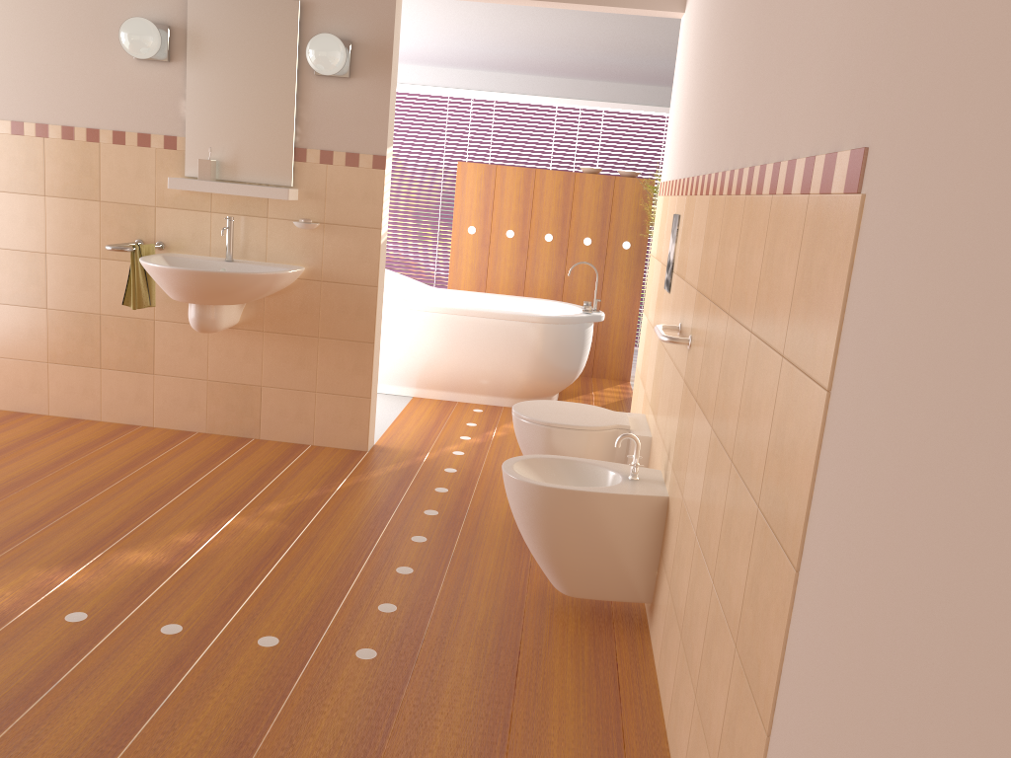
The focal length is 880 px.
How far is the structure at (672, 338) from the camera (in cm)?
264.1
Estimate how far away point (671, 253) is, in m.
3.182
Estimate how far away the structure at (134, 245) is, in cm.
395.3
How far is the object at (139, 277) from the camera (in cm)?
397.2
